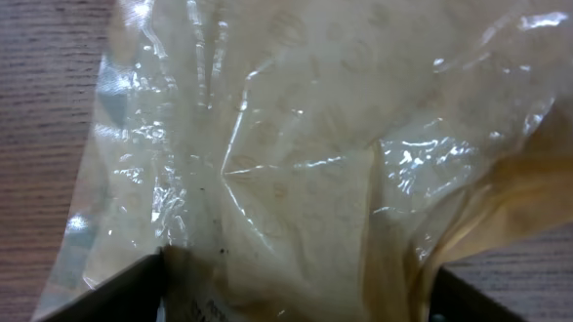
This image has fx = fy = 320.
[INFO] the spot at pixel x=567, y=217 camera distance: 103 mm
[INFO] distant one of the spot at pixel x=11, y=296, the spot at pixel x=508, y=127: the spot at pixel x=11, y=296
[INFO] range to the spot at pixel x=147, y=40: 91 mm
[INFO] depth to the spot at pixel x=94, y=98: 97 mm
[INFO] the spot at pixel x=524, y=19 observed depth: 88 mm
